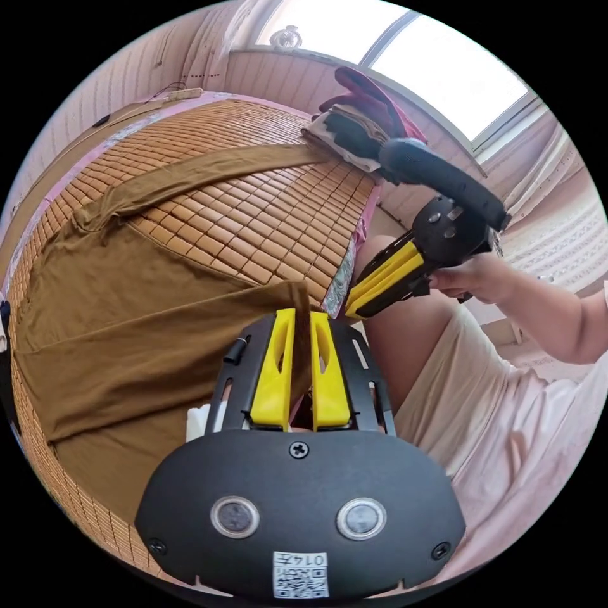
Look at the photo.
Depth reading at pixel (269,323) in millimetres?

104

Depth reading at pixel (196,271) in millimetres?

204

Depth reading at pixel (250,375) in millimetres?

74

